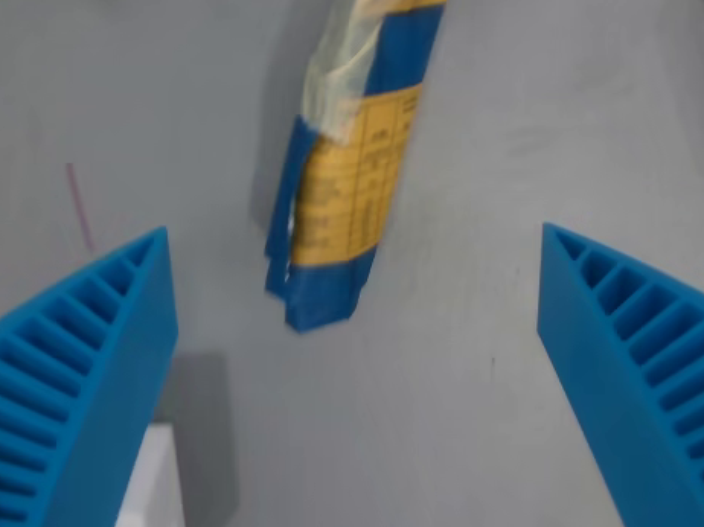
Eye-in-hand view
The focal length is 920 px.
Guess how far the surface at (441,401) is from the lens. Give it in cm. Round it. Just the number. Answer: 32
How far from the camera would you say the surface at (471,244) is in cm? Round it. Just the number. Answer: 30
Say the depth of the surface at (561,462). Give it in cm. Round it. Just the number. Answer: 33
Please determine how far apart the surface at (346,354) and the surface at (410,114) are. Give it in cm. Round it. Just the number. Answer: 9
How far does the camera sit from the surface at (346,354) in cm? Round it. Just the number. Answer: 31
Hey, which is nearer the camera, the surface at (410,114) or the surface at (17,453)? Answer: surface at (17,453)
